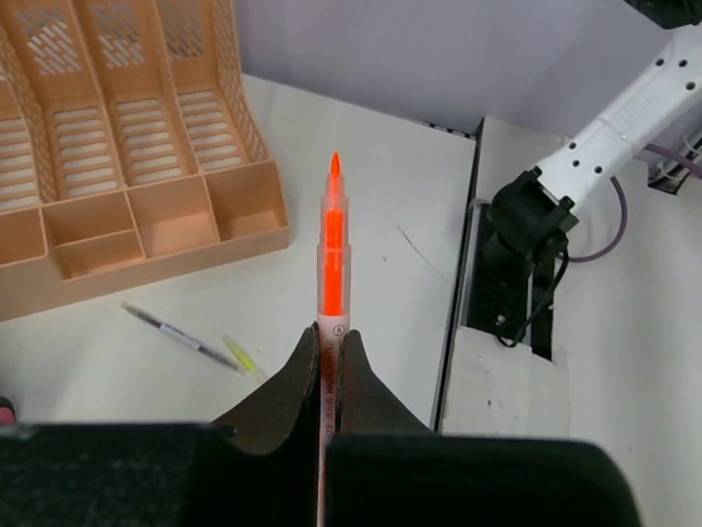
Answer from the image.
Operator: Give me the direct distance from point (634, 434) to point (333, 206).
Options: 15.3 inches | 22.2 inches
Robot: 22.2 inches
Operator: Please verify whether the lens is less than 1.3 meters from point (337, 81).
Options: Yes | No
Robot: Yes
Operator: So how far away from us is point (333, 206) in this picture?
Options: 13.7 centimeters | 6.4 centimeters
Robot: 13.7 centimeters
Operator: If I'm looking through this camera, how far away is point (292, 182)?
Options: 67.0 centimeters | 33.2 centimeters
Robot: 67.0 centimeters
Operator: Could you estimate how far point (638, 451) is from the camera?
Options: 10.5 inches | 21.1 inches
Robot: 21.1 inches
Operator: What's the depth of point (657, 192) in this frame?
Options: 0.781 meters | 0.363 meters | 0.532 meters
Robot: 0.781 meters
